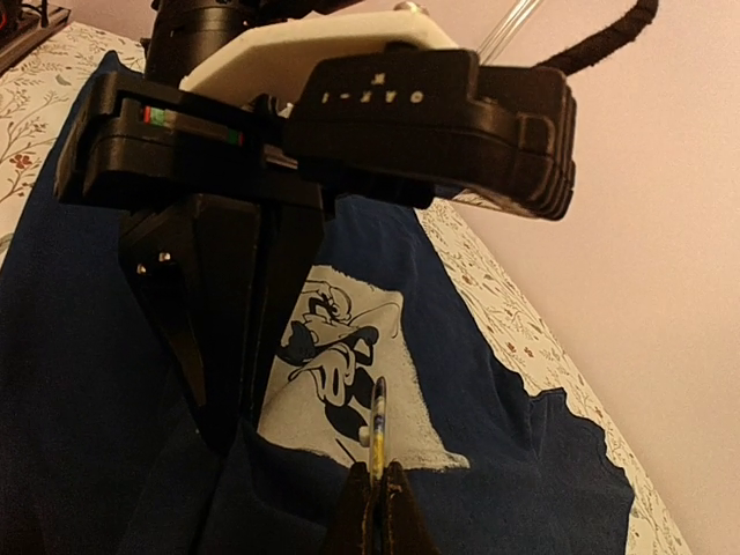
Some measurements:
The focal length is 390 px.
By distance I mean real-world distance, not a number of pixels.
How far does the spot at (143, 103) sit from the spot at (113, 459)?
About 4.7 inches.
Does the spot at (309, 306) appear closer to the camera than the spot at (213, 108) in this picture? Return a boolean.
False
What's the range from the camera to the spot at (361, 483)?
About 3.1 inches.
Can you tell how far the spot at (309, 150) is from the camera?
About 2.7 inches.
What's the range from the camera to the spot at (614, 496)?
About 11.6 inches.
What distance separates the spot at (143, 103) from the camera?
About 3.1 inches.
